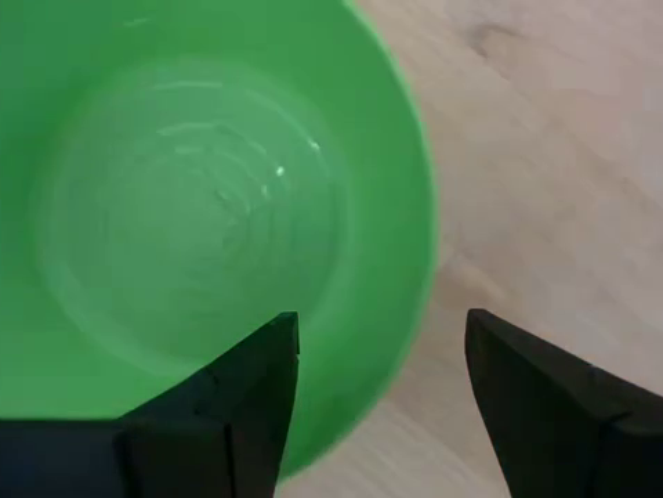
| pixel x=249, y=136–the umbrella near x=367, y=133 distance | Not found |
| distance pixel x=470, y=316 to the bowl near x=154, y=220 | 0.091 m |
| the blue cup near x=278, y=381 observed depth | Not visible |
